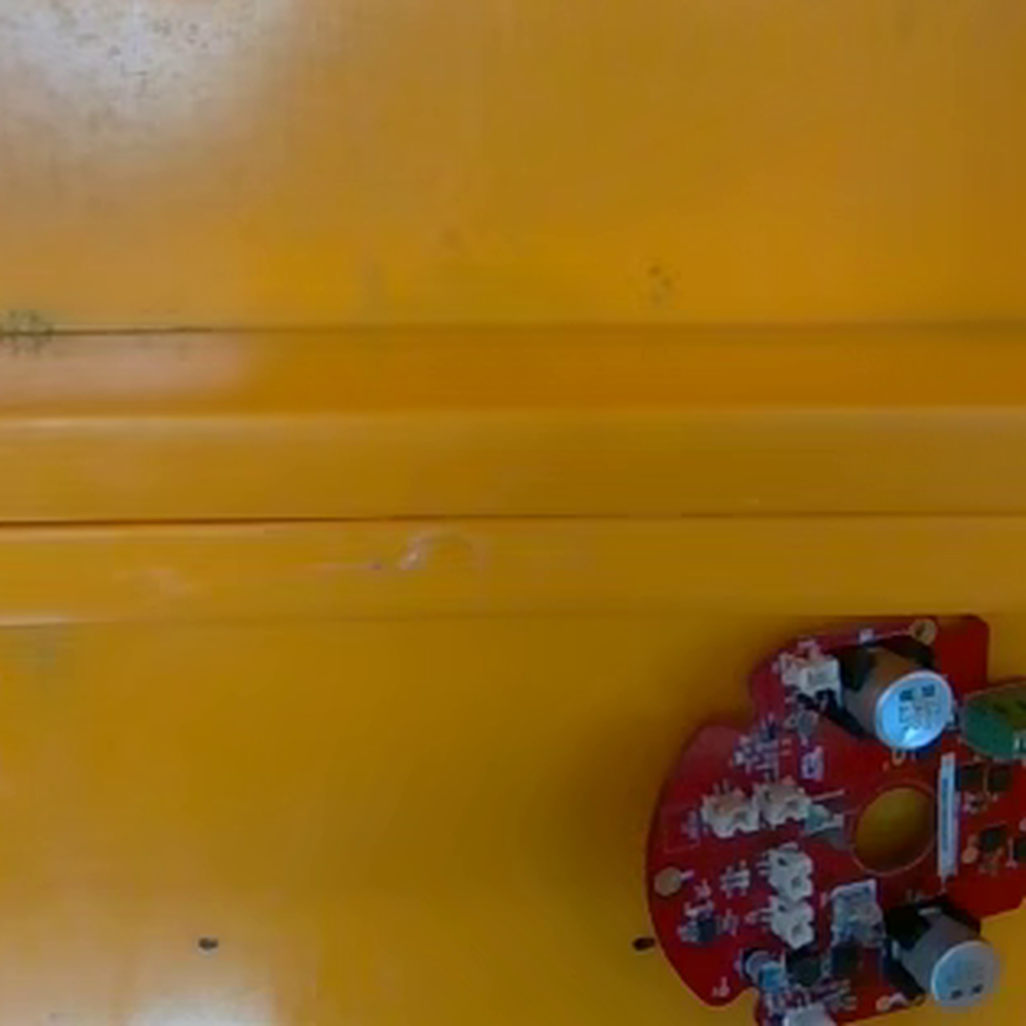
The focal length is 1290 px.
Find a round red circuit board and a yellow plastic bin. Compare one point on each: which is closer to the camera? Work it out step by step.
Round red circuit board: at (793, 809), depth ~ 25.5 cm
Yellow plastic bin: at (180, 425), depth ~ 17.6 cm
Compare the depths: 17.6 < 25.5
Answer: yellow plastic bin
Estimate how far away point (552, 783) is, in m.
0.266
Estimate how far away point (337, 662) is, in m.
0.256
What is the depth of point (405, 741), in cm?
26.2
